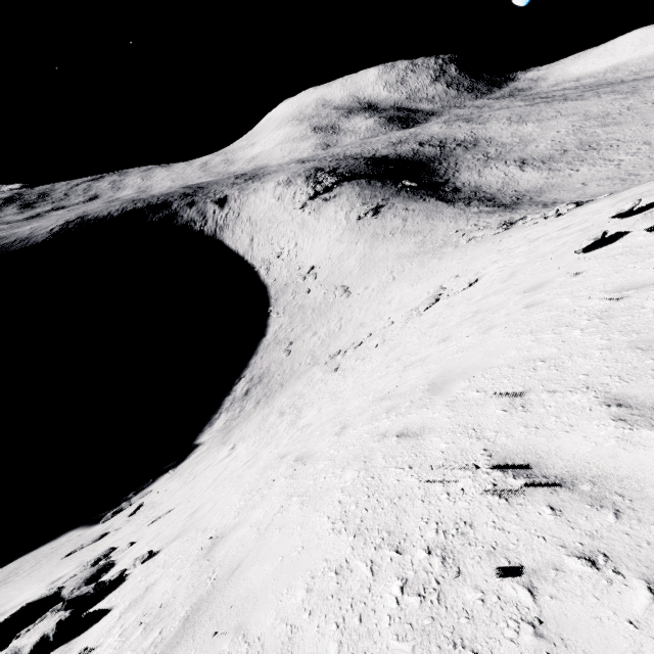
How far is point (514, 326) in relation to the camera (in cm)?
578

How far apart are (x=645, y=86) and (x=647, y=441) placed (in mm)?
110240

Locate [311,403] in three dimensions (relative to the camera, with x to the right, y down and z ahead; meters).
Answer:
(-0.91, 4.35, 18.69)

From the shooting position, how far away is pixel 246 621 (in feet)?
8.50

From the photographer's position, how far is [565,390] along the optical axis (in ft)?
11.2

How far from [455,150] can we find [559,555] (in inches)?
3515

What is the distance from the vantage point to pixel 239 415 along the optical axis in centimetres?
2628

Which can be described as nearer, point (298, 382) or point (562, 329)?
point (562, 329)

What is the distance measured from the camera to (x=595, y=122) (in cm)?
6400

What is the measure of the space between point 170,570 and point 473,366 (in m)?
5.68

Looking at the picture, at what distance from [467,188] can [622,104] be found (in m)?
44.4

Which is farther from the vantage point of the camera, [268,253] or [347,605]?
[268,253]

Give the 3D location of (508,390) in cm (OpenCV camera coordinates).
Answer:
(218, 77, 394)

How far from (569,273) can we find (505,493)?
6186mm

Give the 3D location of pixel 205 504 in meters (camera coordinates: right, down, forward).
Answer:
(-3.59, 5.26, 9.70)

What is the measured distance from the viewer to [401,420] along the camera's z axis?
15.6 ft

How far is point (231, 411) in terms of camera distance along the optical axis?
91.2ft

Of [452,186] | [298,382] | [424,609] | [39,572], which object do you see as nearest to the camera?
[424,609]

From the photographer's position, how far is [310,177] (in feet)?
210

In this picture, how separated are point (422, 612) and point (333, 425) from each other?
6154 mm

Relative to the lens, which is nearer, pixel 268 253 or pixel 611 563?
pixel 611 563

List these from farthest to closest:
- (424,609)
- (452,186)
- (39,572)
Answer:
1. (452,186)
2. (39,572)
3. (424,609)

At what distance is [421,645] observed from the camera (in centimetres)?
188
